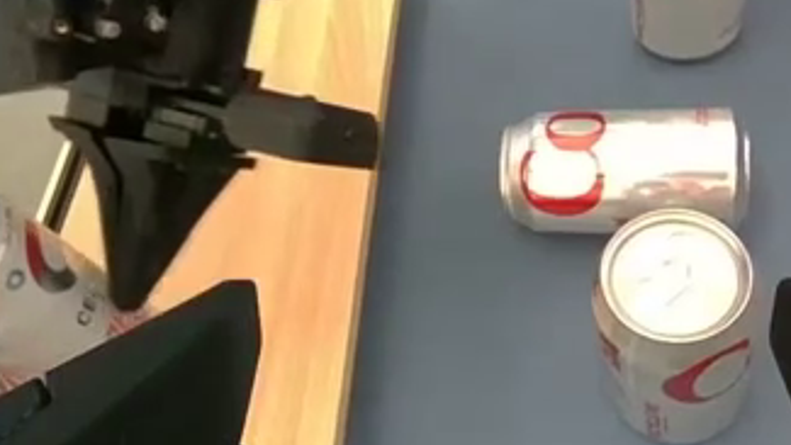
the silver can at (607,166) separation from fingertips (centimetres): 29.3
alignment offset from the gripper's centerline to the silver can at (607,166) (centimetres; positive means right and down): 7.1, 7.3
